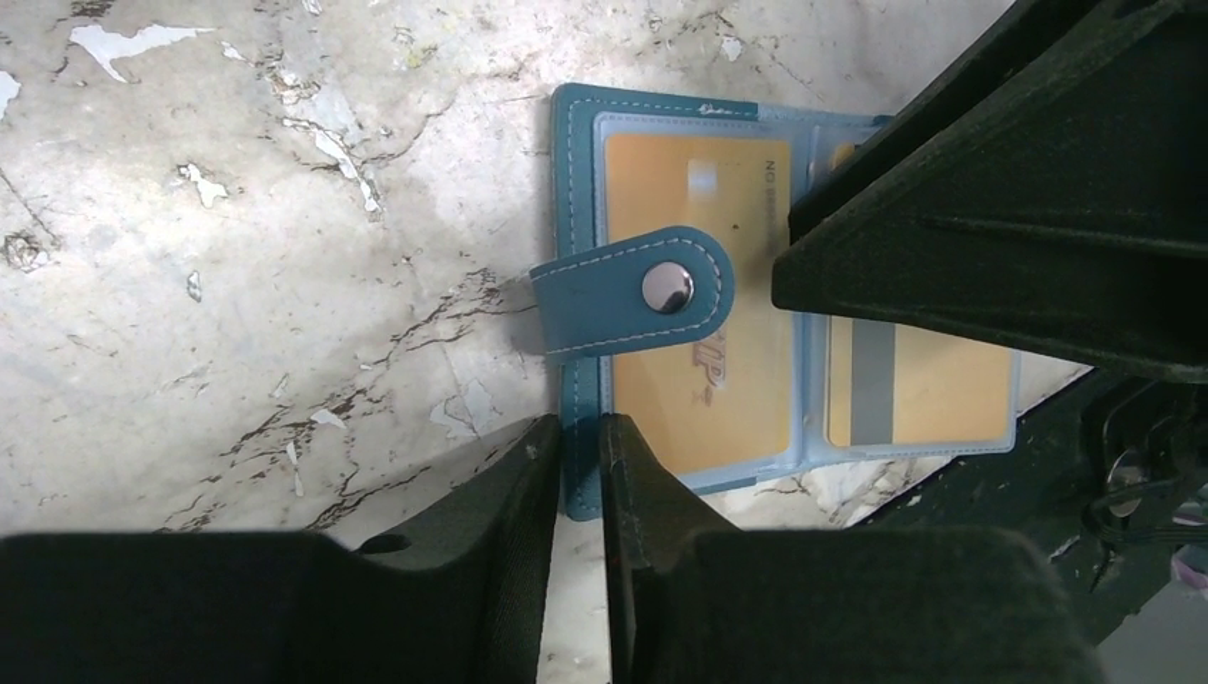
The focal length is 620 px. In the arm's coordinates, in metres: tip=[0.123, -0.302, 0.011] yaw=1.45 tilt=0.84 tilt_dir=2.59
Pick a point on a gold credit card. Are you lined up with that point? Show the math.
Gold credit card: at (920, 384)
Spot straight below the gripper: (579, 426)
Gap right in the image ≈ 0.104 m
Gap up in the image ≈ 0.005 m
Image right, in the arm's axes = (cos(yaw), sin(yaw)) = (cos(1.45), sin(1.45)) = (0.121, 0.993)
Image up, in the arm's axes = (-sin(yaw), cos(yaw)) = (-0.993, 0.121)
Move = gap right × image right + gap up × image up = 0.104 × (0.121, 0.993) + 0.005 × (-0.993, 0.121) = (0.008, 0.104) m
New position = tip + move = (0.123, -0.302) + (0.008, 0.104) = (0.131, -0.198) m
Distance to move = √(0.008² + 0.104²) = 0.104 m
Lined up (within 0.02 m)? 0.104 ≥ 0.02, so no
